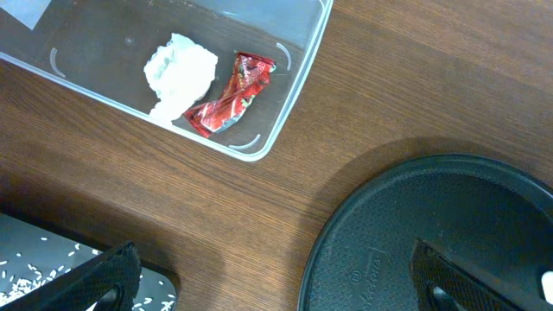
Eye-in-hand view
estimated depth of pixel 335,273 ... 12 inches.
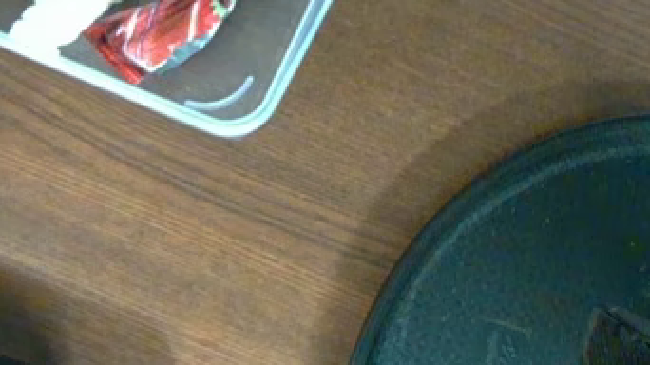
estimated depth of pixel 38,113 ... 12 inches.
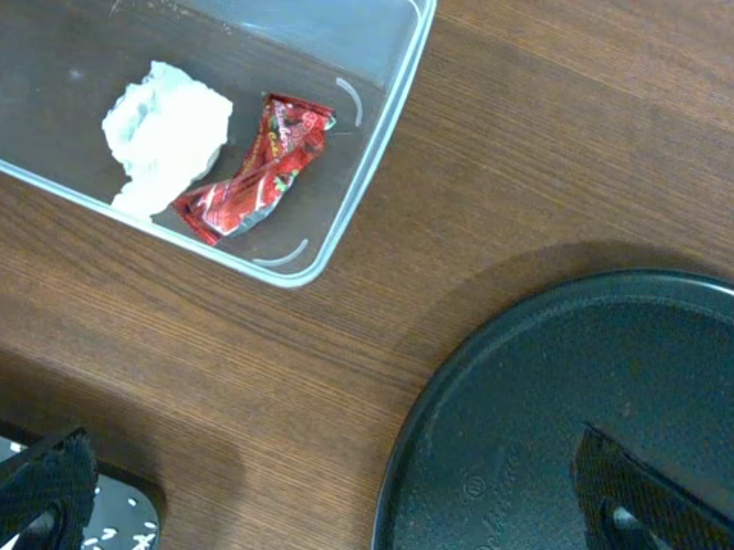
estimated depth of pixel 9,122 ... 13 inches.
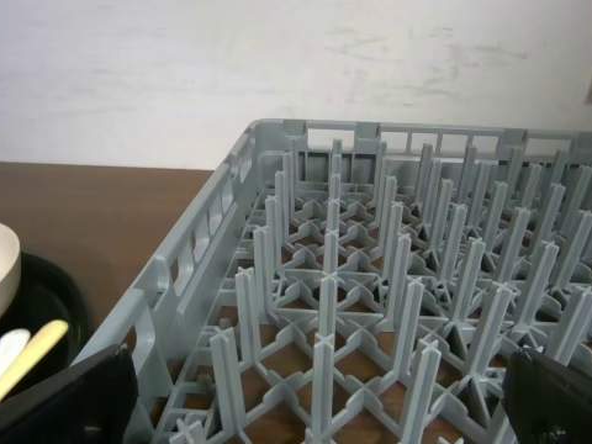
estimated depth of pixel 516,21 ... 19 inches.
